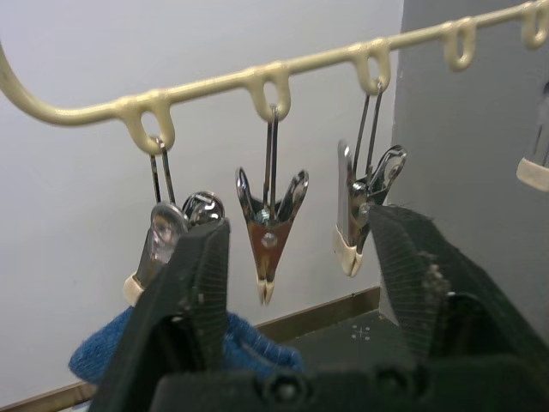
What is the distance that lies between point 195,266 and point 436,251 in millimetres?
53

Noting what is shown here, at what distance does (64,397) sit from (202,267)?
1.081 m

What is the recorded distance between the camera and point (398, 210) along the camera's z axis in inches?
3.77

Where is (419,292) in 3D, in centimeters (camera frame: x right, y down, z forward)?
(3.0, 1.9, 7.3)

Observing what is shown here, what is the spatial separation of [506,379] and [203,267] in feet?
0.192

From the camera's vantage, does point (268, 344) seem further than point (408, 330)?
Yes

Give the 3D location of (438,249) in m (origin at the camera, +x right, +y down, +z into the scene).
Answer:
(0.036, 0.010, 0.075)

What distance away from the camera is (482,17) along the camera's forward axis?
0.173m

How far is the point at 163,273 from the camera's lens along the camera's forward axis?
7.4 centimetres

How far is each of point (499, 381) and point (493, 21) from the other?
190 millimetres

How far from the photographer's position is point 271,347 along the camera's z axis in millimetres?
138

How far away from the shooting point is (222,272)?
0.289ft

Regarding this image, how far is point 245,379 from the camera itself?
2.15 inches

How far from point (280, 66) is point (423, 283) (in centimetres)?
12.3

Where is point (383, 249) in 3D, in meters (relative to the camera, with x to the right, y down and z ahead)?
(0.029, 0.012, 0.094)

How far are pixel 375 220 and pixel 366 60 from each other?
0.339 ft

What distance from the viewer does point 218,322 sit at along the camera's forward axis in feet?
0.255

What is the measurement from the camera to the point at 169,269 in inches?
2.95

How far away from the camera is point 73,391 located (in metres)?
0.873
